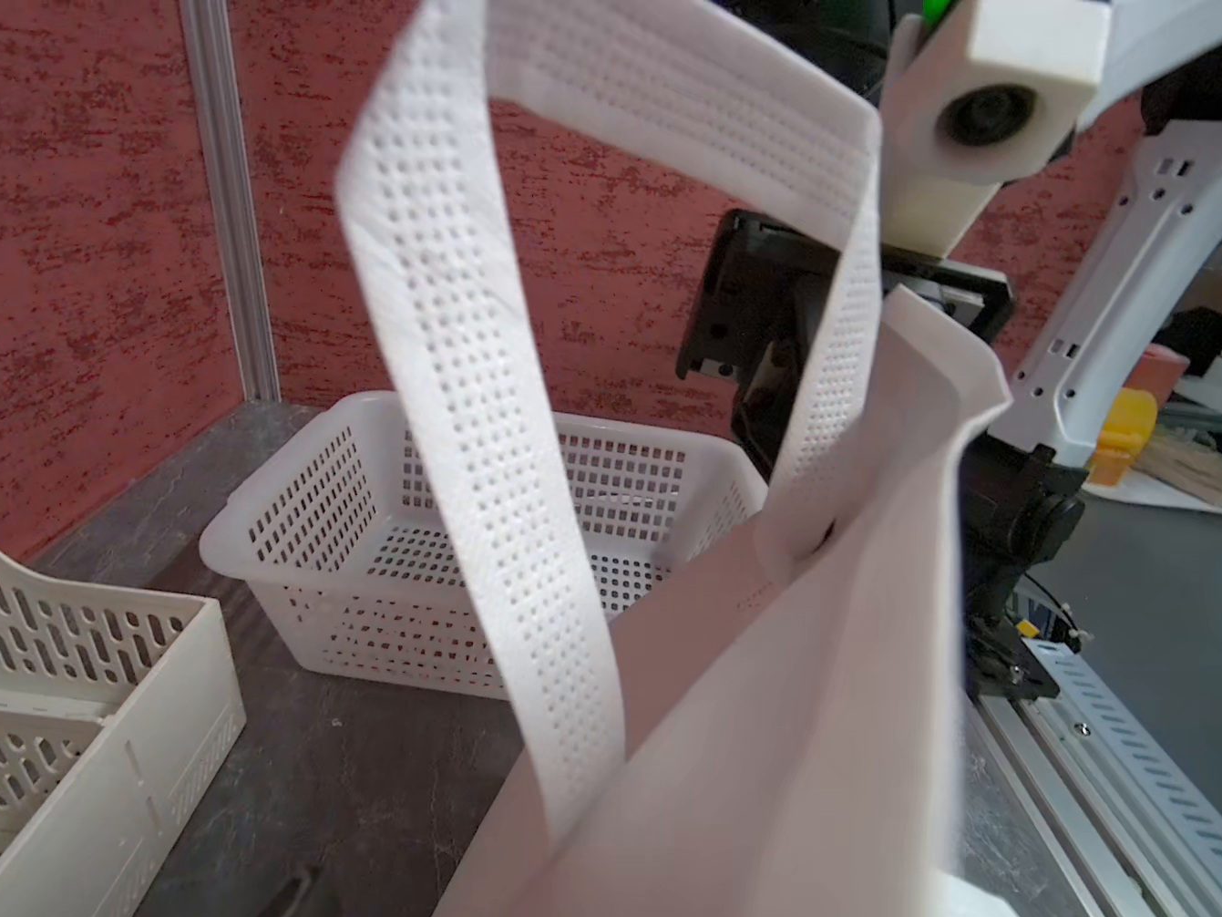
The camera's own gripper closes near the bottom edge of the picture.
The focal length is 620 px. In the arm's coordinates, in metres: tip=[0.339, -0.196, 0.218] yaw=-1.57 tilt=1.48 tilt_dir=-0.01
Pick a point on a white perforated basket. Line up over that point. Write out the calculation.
White perforated basket: pixel (330, 533)
Spot straight below the gripper: below the picture
Offset right in the picture: about -0.158 m
Offset up in the picture: about 0.349 m
Picture right, in the arm's axes = (cos(yaw), sin(yaw)) = (cos(-1.57), sin(-1.57)) = (0.001, -1.000)
Picture up, in the arm's axes = (-sin(yaw), cos(yaw)) = (1.000, 0.001)
Move = offset right * picture right + offset up * picture up = -0.158 * (0.001, -1.000) + 0.349 * (1.000, 0.001) = (0.349, 0.158) m
New position = tip + move = (0.339, -0.196) + (0.349, 0.158) = (0.688, -0.038) m
Distance to move = sqrt(0.349^2 + 0.158^2) = 0.383 m
Lined up to begin with (within 0.02 m)? 0.383 >= 0.02, so no
